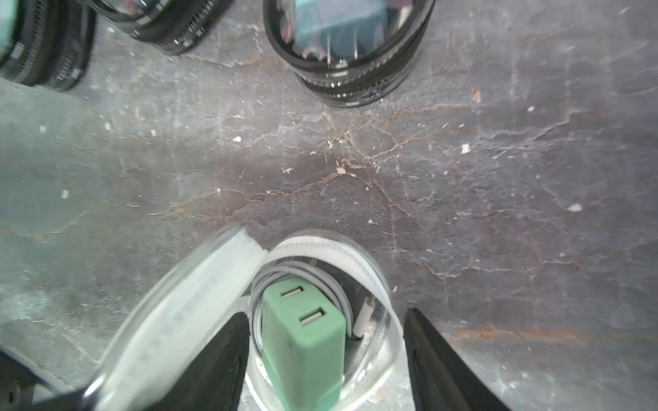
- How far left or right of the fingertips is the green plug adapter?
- left by 0.9 centimetres
